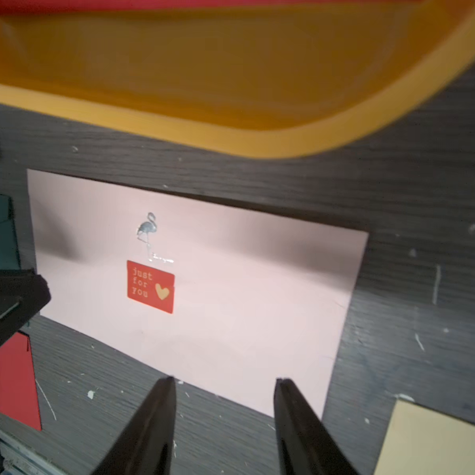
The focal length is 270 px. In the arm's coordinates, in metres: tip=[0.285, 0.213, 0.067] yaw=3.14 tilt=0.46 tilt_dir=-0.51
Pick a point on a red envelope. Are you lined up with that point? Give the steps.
Red envelope: pixel (1, 381)
Where the gripper would land: (275, 314)
Error right in the picture ≈ -0.296 m
Error up in the picture ≈ -0.139 m
Picture right, in the arm's axes = (cos(yaw), sin(yaw)) = (cos(3.14), sin(3.14)) = (-1.000, 0.002)
Picture up, in the arm's axes = (-sin(yaw), cos(yaw)) = (-0.002, -1.000)
Move = error right × picture right + error up × picture up = -0.296 × (-1.000, 0.002) + (-0.139) × (-0.002, -1.000) = (0.296, 0.138) m
Goal = tip + move = (0.285, 0.213) + (0.296, 0.138) = (0.581, 0.351) m
Distance to move = √(0.296² + 0.138²) = 0.327 m
Lined up (within 0.02 m)? 0.327 ≥ 0.02, so no
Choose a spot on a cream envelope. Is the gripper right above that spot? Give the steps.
Cream envelope: pixel (262, 271)
Where the gripper would land: (275, 314)
Error right in the picture ≈ -0.008 m
Error up in the picture ≈ 0.022 m
Picture right, in the arm's axes = (cos(yaw), sin(yaw)) = (cos(3.14), sin(3.14)) = (-1.000, 0.002)
Picture up, in the arm's axes = (-sin(yaw), cos(yaw)) = (-0.002, -1.000)
Move = error right × picture right + error up × picture up = -0.008 × (-1.000, 0.002) + 0.022 × (-0.002, -1.000) = (0.008, -0.022) m
Goal = tip + move = (0.285, 0.213) + (0.008, -0.022) = (0.293, 0.191) m
Distance to move = √(0.008² + (-0.022)²) = 0.023 m
Lined up (within 0.02 m)? 0.023 ≥ 0.02, so no
